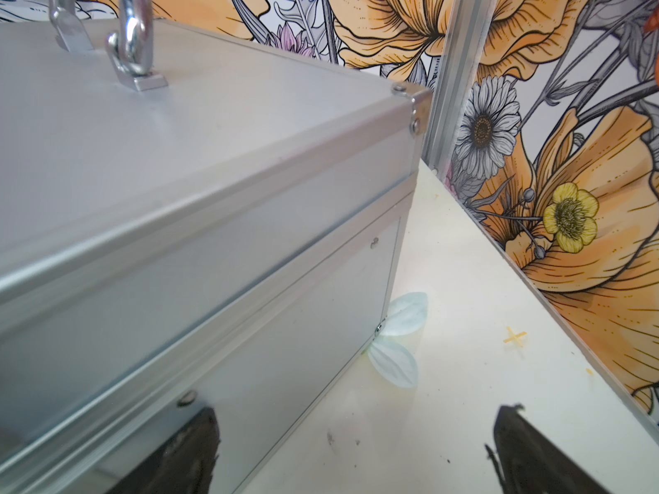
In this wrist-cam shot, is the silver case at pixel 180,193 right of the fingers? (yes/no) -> no
